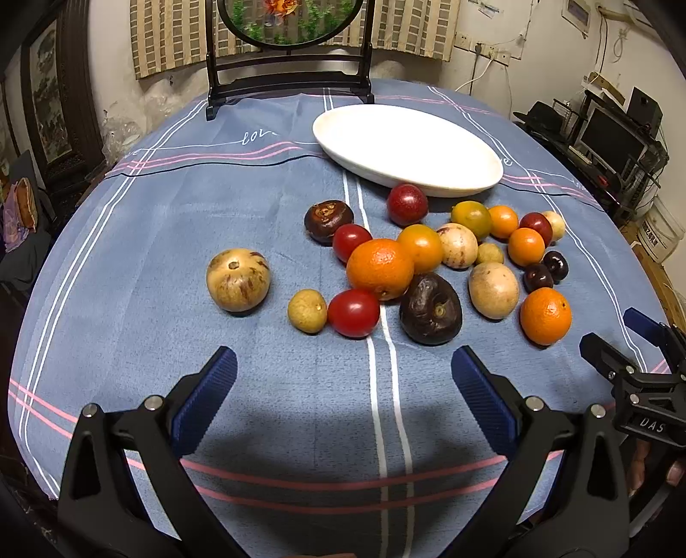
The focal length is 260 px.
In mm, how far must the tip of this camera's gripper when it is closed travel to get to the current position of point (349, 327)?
26

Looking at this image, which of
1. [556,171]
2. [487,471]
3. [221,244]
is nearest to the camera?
[487,471]

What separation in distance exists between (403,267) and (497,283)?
75 millimetres

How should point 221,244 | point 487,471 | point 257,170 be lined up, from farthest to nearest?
point 257,170 → point 221,244 → point 487,471

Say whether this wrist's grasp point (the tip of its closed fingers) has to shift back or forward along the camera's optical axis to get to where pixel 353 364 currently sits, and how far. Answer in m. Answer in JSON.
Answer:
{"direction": "forward", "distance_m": 0.024}

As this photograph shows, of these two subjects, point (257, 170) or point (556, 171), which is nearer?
point (257, 170)

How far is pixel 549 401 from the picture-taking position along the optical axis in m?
0.13

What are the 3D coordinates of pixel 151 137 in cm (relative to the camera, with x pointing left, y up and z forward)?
(34.7, 24.4, 33.9)

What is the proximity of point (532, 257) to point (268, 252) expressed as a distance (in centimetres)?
23.8

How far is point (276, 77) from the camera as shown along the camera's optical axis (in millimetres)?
455

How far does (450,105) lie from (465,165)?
1.069 ft

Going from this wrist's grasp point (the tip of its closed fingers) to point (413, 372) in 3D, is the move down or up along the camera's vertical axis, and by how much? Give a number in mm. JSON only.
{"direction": "down", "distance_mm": 28}

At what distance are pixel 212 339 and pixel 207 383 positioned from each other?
9.0 centimetres

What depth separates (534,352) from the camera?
16.0 cm

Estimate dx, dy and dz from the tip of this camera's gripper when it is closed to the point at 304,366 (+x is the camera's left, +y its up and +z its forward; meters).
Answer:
(0.023, -0.022, 0.022)

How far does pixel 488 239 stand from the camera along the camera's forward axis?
237 millimetres

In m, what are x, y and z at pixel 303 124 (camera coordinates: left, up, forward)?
(0.063, 0.238, 0.377)

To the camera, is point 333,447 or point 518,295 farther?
point 518,295

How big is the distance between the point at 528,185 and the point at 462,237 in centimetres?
25.1

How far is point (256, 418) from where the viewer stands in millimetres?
129

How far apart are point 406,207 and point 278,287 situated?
0.13 m

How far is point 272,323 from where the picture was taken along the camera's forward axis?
16.9 centimetres

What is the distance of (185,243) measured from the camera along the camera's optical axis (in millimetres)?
209

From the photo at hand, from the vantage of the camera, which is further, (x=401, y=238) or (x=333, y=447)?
(x=401, y=238)

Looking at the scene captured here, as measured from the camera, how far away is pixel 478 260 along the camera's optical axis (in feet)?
0.67

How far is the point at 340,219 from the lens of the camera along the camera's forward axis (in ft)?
0.69

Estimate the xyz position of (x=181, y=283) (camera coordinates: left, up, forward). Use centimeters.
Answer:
(13.0, -0.9, 18.4)
